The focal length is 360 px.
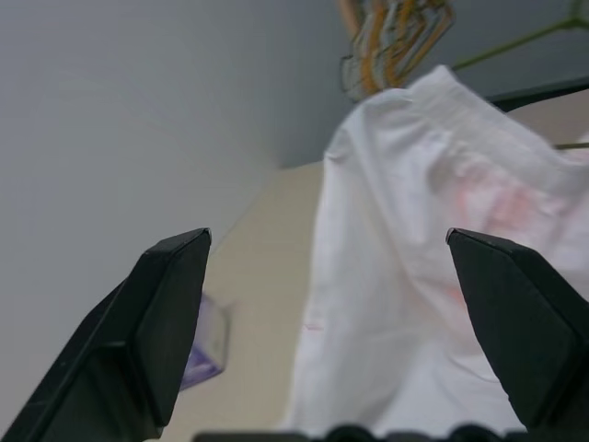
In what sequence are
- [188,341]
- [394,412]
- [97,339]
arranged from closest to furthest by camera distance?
[97,339] → [188,341] → [394,412]

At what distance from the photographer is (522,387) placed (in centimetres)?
7.4

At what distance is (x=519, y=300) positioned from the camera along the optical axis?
7.4cm

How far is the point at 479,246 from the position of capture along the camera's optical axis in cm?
9.1

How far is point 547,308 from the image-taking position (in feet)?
0.217

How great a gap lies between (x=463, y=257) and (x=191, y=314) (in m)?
0.074

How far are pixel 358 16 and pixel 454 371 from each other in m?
0.608

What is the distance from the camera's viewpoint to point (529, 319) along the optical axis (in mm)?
71

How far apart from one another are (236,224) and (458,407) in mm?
550

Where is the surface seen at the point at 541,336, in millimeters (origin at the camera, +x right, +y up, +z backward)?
(47, -22, -68)

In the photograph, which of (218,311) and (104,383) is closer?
(104,383)

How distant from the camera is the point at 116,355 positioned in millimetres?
60

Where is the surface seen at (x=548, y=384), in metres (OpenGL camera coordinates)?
(0.048, -0.030, -0.067)

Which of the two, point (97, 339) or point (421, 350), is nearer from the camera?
point (97, 339)

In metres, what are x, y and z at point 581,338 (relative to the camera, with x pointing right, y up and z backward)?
(0.049, -0.019, -0.060)

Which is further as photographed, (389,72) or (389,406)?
(389,72)

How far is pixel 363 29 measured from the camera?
0.614m

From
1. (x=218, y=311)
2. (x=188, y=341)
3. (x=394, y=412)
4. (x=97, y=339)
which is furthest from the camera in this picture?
(x=218, y=311)

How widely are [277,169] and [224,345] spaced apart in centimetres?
50.5

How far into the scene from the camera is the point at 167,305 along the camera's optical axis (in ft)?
0.230

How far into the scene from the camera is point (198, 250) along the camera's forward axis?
9.3 centimetres
